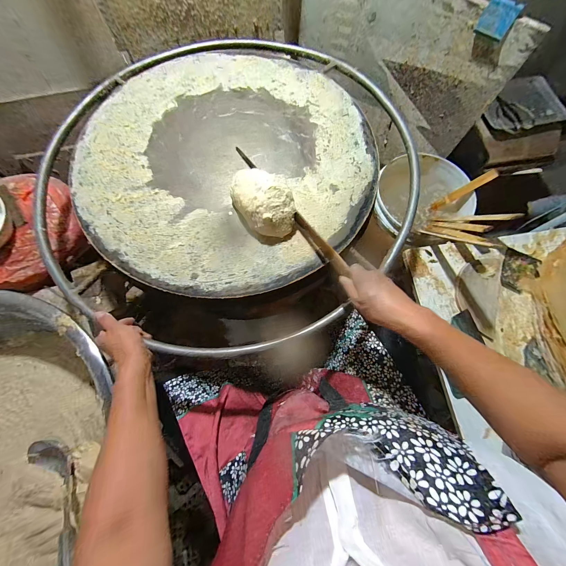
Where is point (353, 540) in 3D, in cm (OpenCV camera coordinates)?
(4.9, 18.2, 17.5)

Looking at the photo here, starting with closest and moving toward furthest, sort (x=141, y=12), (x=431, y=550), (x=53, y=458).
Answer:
(x=431, y=550)
(x=53, y=458)
(x=141, y=12)

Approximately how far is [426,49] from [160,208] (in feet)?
2.597

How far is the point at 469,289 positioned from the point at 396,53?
67.9 centimetres

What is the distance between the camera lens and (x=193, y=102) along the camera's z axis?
22.42 inches

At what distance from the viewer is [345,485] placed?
0.210 meters

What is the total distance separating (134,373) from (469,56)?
1014 mm

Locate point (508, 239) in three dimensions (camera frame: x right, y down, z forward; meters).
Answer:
(0.608, -0.118, 0.670)

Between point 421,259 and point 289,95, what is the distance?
51.8 cm

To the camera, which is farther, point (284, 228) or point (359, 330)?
point (359, 330)

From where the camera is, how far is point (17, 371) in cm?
55.8

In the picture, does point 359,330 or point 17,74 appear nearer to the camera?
point 359,330

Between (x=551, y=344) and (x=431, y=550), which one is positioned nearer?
(x=431, y=550)

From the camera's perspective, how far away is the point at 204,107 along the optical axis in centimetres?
56.5

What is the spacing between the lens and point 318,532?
178 mm

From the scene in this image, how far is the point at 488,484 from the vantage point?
0.603 feet

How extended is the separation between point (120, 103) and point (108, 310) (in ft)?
1.577

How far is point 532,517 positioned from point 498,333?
563 millimetres

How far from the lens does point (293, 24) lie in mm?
780

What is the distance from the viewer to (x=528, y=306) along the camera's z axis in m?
0.623

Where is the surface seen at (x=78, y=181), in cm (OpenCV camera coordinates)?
(-41.7, -20.7, 50.8)

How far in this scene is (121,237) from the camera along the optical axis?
467 mm

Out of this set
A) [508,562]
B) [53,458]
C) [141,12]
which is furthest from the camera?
[141,12]
